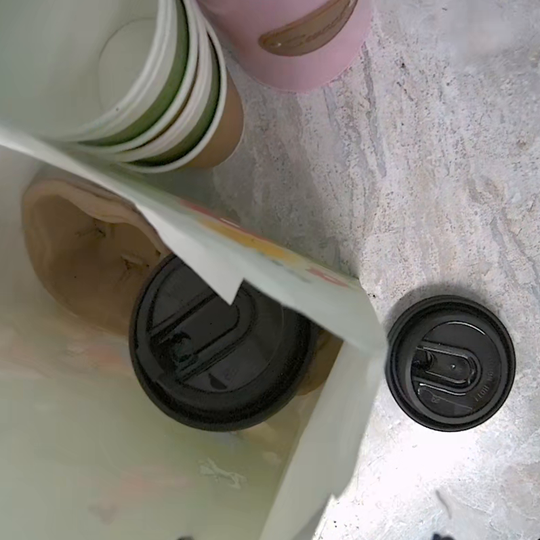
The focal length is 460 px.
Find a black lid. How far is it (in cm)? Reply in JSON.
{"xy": [219, 357], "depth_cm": 19.9}
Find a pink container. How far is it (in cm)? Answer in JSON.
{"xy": [287, 5], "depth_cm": 20.4}
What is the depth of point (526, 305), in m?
0.327
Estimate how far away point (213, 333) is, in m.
0.200
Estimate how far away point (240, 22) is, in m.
0.218
